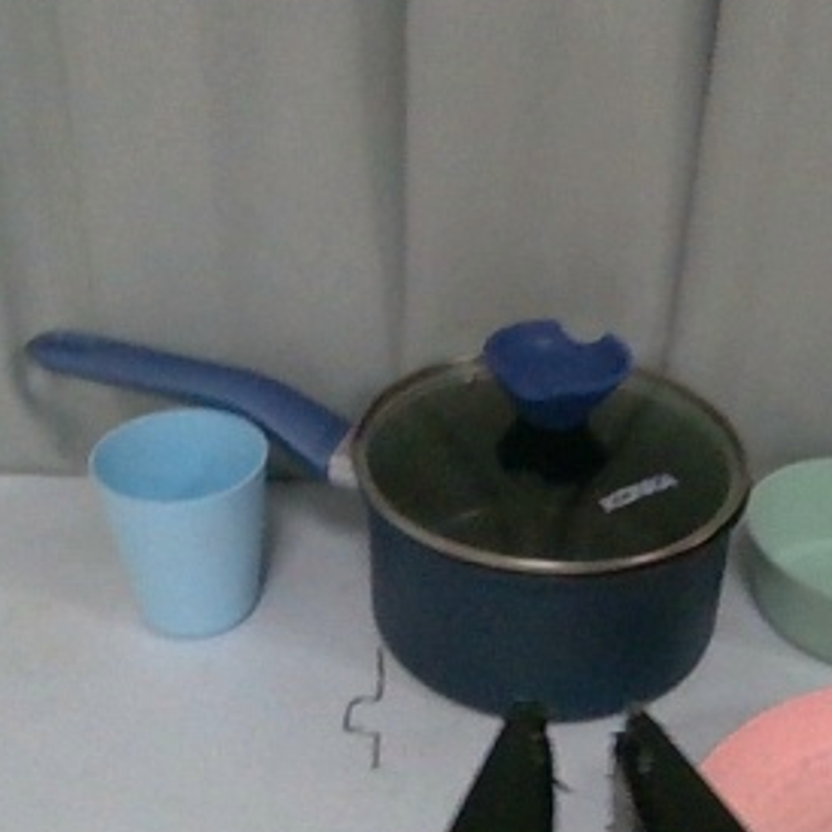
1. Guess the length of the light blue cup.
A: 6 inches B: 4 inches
B: 4 inches
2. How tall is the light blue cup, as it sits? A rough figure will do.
3 inches.
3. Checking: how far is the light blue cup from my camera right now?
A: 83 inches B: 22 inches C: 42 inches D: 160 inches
B: 22 inches
